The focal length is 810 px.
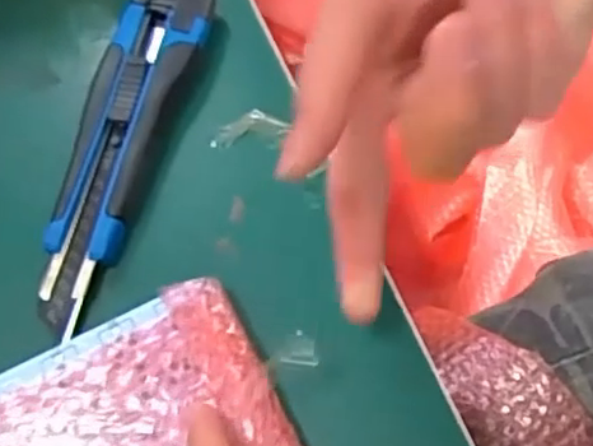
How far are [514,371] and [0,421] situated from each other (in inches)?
10.16

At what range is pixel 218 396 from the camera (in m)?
0.306

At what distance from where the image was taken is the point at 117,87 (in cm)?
37.7

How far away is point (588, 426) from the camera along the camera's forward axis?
1.361ft

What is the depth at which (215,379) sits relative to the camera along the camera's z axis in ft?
1.022

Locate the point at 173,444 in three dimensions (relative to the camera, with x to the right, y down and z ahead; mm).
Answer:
(-46, 83, 304)

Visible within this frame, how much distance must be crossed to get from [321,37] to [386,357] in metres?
0.144

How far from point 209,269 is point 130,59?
0.104 meters

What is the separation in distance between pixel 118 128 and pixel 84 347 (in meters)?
0.105

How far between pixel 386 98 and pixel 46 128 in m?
0.235

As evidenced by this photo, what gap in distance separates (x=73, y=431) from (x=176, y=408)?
0.039m

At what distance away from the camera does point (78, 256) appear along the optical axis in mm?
354

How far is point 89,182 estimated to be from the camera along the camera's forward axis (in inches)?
14.36

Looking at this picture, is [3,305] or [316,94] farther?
[3,305]

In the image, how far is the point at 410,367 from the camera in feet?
1.088

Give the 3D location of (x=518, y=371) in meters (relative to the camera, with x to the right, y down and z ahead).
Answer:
(0.120, 0.080, 0.428)

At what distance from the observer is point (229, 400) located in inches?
12.01

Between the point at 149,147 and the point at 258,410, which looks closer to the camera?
the point at 258,410

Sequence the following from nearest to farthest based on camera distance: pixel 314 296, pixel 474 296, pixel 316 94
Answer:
pixel 316 94 < pixel 314 296 < pixel 474 296

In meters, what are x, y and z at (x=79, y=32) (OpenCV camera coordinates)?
(-0.108, -0.094, 0.421)

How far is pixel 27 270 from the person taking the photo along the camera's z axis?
456mm

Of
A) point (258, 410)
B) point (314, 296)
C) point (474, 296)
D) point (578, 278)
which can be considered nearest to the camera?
point (258, 410)

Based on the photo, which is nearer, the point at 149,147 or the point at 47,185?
the point at 149,147
